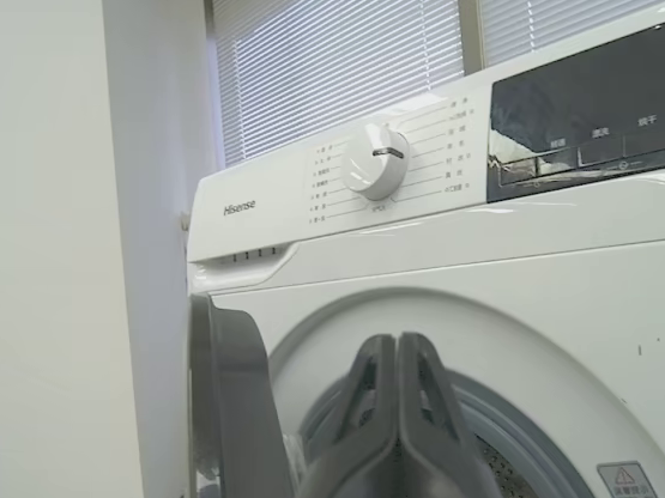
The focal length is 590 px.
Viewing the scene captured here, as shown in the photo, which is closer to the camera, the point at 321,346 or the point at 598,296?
the point at 598,296

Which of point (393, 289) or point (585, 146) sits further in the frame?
point (393, 289)

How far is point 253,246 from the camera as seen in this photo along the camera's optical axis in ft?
1.61

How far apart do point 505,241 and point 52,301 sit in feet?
4.53

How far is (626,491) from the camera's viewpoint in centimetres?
32.1

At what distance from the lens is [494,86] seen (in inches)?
14.00

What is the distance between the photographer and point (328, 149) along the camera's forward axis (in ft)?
1.47

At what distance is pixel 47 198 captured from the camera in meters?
1.47

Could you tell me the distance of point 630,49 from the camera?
0.30 metres

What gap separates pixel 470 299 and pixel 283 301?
0.17 metres

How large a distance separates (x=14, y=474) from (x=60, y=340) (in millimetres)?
347

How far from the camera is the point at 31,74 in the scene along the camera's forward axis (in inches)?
56.81

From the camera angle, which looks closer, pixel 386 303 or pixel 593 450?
pixel 593 450

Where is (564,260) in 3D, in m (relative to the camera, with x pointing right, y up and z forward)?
(0.131, -0.007, 0.321)

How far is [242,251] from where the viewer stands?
0.50 m

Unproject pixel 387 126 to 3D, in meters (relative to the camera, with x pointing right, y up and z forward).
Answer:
(0.038, 0.084, 0.403)

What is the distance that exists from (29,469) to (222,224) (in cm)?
127.2

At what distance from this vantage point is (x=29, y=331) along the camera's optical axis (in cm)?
148.1

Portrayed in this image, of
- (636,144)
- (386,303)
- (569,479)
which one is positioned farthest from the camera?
(386,303)

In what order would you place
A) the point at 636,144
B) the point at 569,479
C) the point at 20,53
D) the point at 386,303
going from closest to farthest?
the point at 636,144, the point at 569,479, the point at 386,303, the point at 20,53

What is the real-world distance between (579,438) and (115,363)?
4.337ft

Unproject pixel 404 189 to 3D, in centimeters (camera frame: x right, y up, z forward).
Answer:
(4.9, 4.0, 39.6)

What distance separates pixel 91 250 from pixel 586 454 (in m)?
1.34
